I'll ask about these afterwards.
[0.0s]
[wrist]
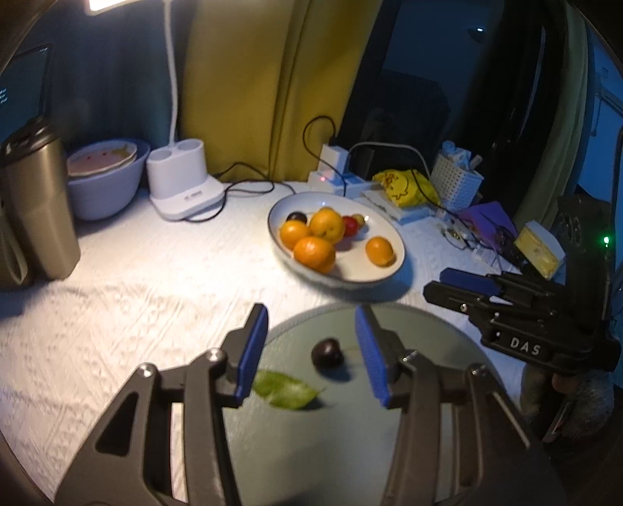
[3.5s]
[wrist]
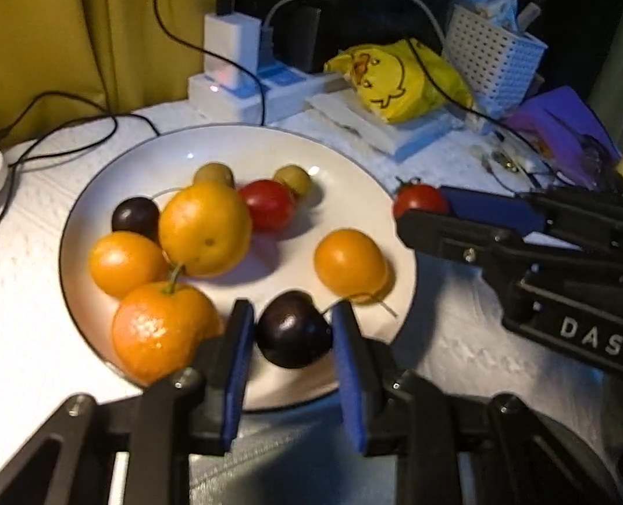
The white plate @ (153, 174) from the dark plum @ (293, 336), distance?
13.9 cm
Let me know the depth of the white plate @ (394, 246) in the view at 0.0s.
30.8 cm
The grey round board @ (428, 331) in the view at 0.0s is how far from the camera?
23.2 cm
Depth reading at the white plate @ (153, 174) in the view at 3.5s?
19.3 cm
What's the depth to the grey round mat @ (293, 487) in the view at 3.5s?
12.2 cm
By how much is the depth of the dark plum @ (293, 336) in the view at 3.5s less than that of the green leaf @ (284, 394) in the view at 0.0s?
4.2 cm
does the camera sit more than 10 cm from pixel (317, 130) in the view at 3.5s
yes
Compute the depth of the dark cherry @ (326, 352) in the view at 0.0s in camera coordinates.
17.1 cm
